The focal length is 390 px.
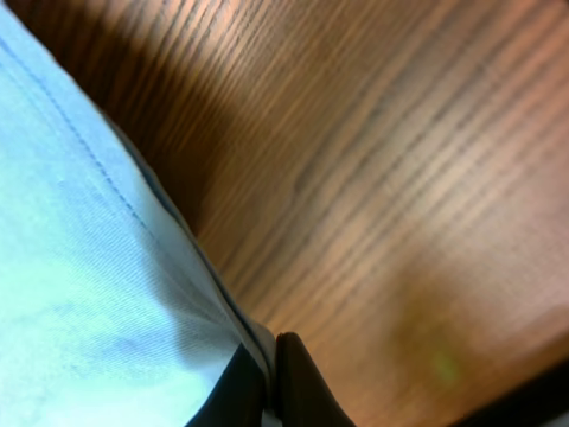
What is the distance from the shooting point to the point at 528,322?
0.731 ft

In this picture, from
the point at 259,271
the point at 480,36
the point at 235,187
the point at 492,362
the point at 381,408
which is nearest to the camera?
the point at 480,36

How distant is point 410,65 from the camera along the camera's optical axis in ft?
0.508

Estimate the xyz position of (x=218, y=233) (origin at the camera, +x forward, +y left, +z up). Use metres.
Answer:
(0.196, 0.034, -0.010)

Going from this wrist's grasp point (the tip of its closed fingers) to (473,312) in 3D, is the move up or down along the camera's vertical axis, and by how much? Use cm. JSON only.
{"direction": "down", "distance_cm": 2.1}

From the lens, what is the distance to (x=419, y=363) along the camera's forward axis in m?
0.242

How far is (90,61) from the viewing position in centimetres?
15.5

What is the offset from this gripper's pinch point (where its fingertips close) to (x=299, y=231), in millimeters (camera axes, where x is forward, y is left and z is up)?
(100, -11, 25)

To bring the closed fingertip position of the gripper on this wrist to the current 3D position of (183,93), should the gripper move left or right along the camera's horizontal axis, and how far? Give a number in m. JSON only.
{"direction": "left", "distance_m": 0.039}

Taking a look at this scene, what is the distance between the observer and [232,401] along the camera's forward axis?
2.37 inches

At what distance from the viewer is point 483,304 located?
21.7 centimetres

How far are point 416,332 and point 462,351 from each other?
3.4 cm

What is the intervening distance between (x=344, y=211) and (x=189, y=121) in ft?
0.275

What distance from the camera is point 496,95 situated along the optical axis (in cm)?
16.0

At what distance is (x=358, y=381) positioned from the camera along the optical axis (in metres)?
0.252

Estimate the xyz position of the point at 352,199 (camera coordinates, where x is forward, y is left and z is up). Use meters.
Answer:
(0.186, -0.032, 0.007)

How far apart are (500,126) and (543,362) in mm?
156

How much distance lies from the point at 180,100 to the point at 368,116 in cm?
8.0

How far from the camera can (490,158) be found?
0.570 ft

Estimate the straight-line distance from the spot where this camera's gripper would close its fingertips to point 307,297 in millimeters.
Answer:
123

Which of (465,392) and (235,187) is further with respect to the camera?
(465,392)

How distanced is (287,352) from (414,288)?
0.497 ft

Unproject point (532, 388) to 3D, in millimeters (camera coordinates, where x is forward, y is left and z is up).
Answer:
(245, -156, -110)

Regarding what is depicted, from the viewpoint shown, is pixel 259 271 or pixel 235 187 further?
pixel 259 271

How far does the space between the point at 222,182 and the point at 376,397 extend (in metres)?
0.183

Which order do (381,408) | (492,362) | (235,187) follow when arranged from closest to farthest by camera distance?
(235,187) → (492,362) → (381,408)

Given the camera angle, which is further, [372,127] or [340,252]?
[340,252]
